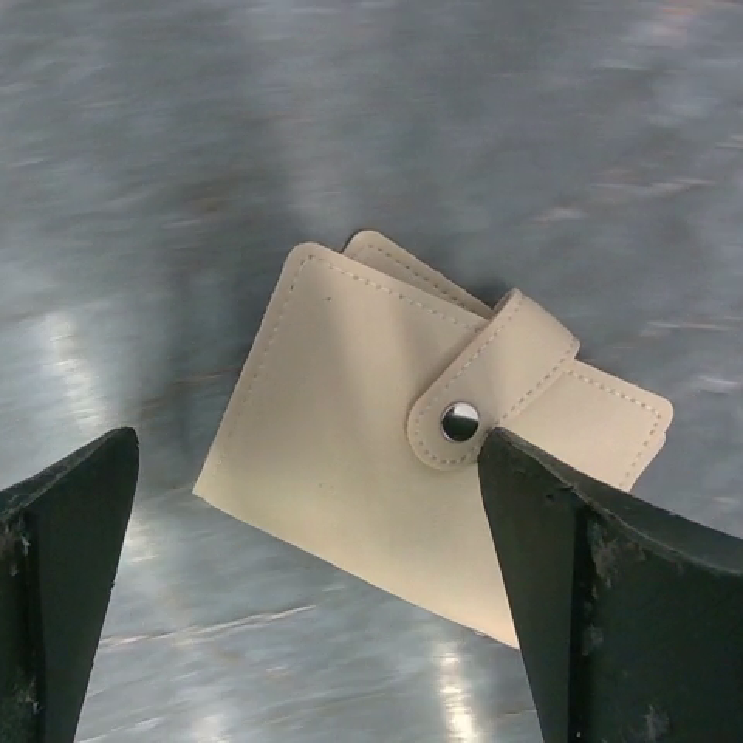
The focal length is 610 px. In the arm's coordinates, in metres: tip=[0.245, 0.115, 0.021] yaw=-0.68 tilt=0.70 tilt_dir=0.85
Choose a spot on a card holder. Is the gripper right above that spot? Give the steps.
Card holder: at (380, 375)
Where the gripper would land: (303, 439)
Offset right in the picture ~ 0.019 m
Offset up in the picture ~ 0.016 m
Picture right, in the arm's axes = (cos(yaw), sin(yaw)) = (cos(-0.68), sin(-0.68)) = (0.778, -0.629)
Picture up, in the arm's axes = (-sin(yaw), cos(yaw)) = (0.629, 0.778)
Move = offset right * picture right + offset up * picture up = 0.019 * (0.778, -0.629) + 0.016 * (0.629, 0.778) = (0.025, 0.000) m
Goal = tip + move = (0.245, 0.115) + (0.025, 0.000) = (0.270, 0.115) m
Distance to move = sqrt(0.025**2 + 0.000**2) = 0.025 m
Lined up (within 0.02 m)? 0.025 >= 0.02, so no
